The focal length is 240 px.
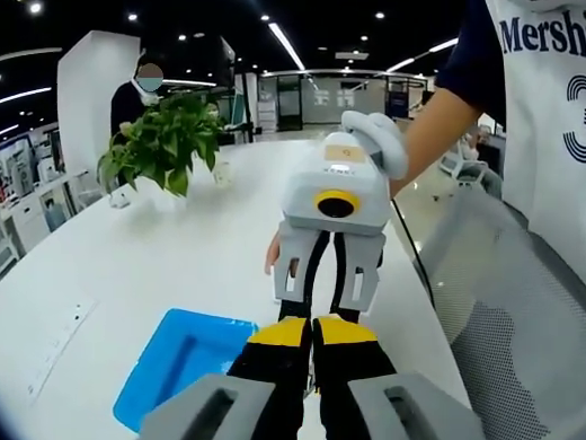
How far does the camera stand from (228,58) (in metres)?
1.451

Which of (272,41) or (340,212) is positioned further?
(272,41)

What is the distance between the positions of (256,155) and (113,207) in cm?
82.9

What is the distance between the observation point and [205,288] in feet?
1.200

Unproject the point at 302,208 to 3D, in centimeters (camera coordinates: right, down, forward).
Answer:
(0.7, -0.8, 16.3)

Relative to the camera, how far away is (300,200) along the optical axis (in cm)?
15.7

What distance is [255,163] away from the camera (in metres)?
1.140

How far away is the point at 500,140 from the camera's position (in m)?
2.526

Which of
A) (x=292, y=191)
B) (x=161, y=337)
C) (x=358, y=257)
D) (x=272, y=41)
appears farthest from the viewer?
(x=272, y=41)

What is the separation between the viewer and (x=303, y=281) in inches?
6.94

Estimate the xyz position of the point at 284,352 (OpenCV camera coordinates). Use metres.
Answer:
(-0.004, 0.051, 0.081)

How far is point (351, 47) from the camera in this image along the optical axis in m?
4.106

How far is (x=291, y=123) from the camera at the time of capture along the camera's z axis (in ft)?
17.088

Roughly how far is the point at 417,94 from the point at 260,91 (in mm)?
3813

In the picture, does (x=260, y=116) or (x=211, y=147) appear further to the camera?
(x=260, y=116)

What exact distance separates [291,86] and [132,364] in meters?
5.722

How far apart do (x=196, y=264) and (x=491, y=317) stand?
50.4 centimetres
